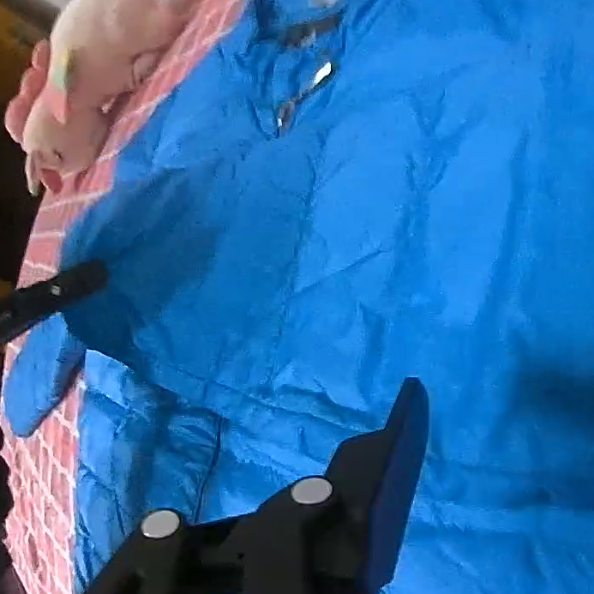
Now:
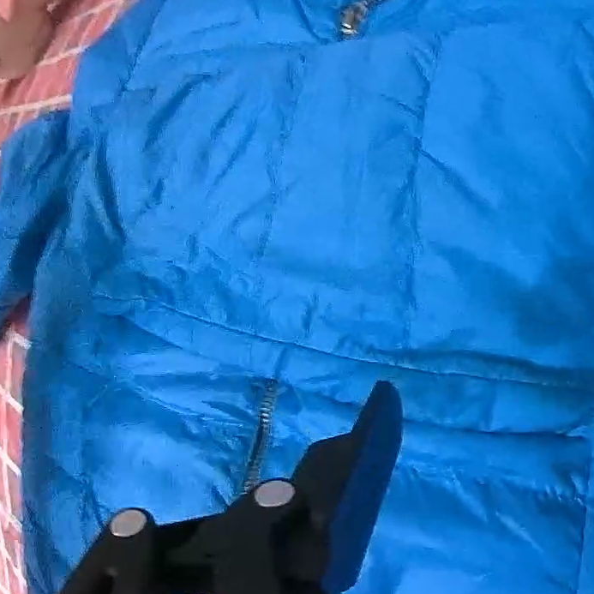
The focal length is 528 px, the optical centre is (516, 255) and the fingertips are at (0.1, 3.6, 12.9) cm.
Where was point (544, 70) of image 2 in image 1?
[385, 146]
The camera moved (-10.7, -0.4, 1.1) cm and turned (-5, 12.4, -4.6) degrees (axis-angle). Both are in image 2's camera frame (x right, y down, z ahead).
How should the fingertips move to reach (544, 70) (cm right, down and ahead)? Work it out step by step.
Same point in image 1: (385, 146)
Lens distortion: small
Without the rotation = (385, 146) rotated by (5, -12.4, 4.6) degrees = (262, 69)
Shift in x = 262 − 544 = -282 px
Pixels from centre = 262 − 516 = -254 px
Depth = (focal length × move right − pixels from centre × move ahead) / shift = (528 × (-10.7) − (-254) × 1.1) / (-282) = (-5649.6 − (-279.4)) / (-282) = -5370.2 / (-282) = 19.0 cm
Right of the camera ≈ 1.1 cm
Down from the camera ≈ -7.0 cm
From the fingertips = (right, down, depth) − fingertips = (1.1, -7.0, 19.0) − (0.1, 3.6, 12.9) = (1.0, -10.6, 6.1) cm
Would the fingertips close on that exact spot? no
